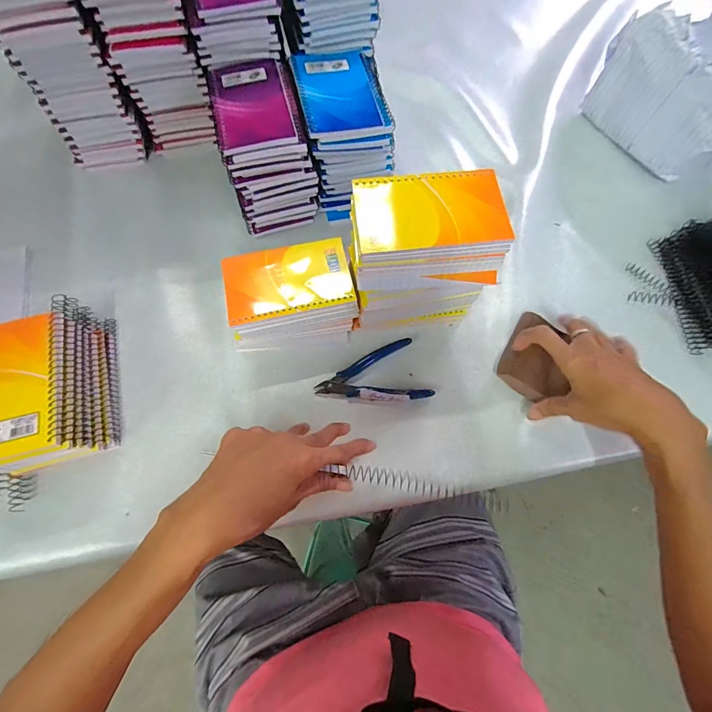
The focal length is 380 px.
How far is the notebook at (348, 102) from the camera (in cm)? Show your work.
Edges: (291, 57), (392, 131)
Actual span across the view ≈ 14.1 cm
Apparent span = √((392 − 291)² + (131 − 57)²) = 125 px
Distance from the camera = focal length × actual span / apparent span = 380 × 14.1 / 125 = 42.9 cm
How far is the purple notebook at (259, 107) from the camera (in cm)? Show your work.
Edges: (249, 63), (262, 148)
Actual span across the view ≈ 9.6 cm
Apparent span = √((262 − 249)² + (148 − 63)²) = 86 px
Distance from the camera = focal length × actual span / apparent span = 380 × 9.6 / 86 = 42.4 cm
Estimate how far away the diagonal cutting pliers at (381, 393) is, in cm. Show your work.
Edges: (314, 388), (409, 344)
Actual span across the view ≈ 11.5 cm
Apparent span = √((409 − 314)² + (388 − 344)²) = 105 px
Distance from the camera = focal length × actual span / apparent span = 380 × 11.5 / 105 = 41.6 cm
